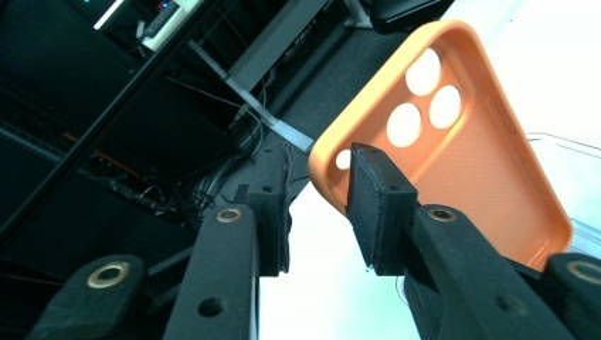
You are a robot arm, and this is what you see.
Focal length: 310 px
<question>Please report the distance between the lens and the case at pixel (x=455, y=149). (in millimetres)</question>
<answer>It's 114 millimetres away.</answer>
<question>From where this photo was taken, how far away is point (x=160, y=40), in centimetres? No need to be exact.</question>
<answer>I'd estimate 103 centimetres.</answer>
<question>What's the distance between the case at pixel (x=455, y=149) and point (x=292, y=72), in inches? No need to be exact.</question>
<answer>About 73 inches apart.</answer>
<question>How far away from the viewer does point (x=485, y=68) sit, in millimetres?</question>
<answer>The depth is 96 millimetres.</answer>
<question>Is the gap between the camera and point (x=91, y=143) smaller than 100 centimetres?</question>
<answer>yes</answer>
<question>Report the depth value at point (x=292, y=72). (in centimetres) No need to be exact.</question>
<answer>The camera is 187 centimetres from point (x=292, y=72).</answer>
